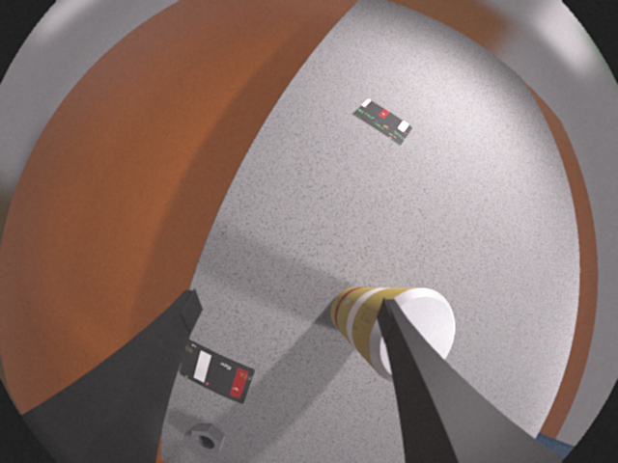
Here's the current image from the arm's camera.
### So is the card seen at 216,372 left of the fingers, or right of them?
Left.

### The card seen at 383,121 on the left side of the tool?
No.

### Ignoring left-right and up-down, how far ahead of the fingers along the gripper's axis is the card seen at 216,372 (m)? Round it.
About 0.04 metres.

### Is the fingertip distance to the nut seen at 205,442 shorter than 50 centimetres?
Yes.

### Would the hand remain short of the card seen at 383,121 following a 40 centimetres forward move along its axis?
No.

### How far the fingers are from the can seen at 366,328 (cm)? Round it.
About 5 centimetres.

